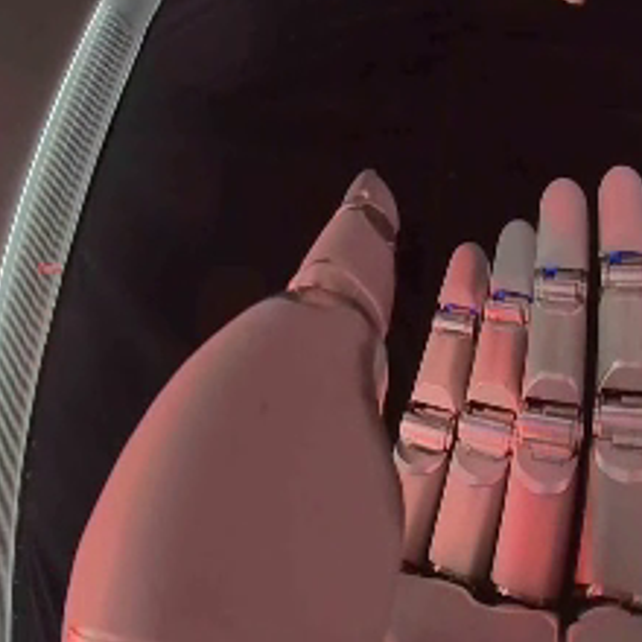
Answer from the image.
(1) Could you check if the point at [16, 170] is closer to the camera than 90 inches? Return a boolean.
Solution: True
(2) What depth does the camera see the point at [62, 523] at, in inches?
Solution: Looks like 35.6 inches.
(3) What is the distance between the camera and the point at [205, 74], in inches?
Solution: It's about 38.1 inches away.
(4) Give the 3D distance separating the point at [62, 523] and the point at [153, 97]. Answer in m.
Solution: They're about 1.007 meters apart.
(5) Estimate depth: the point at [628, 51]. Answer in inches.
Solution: Roughly 18.6 inches.
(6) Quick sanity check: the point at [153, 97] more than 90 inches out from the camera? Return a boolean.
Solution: False
